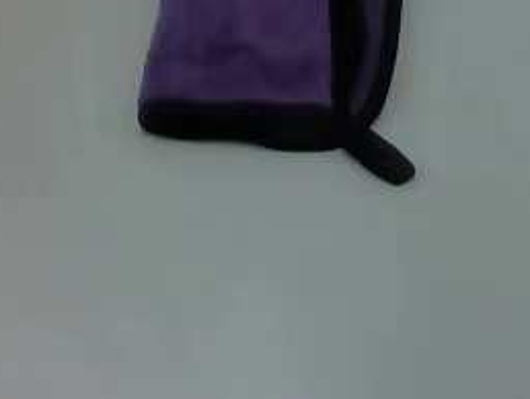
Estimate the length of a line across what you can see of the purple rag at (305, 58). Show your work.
Actual size ≈ 11.1 cm
Edges: (154, 37), (390, 70)
Apparent size = √((390 - 154)² + (70 - 37)²) = 238 px
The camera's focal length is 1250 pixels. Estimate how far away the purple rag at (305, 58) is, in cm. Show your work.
Depth = focal length · actual size / apparent size = 1250 · 11.1 / 238 = 58.3 cm
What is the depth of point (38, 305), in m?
0.523
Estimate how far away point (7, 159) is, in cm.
56.2
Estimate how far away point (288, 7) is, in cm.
59.3
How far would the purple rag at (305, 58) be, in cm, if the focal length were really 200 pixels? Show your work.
Depth = focal length · actual size / apparent size = 200 · 11.1 / 238 = 9.3 cm
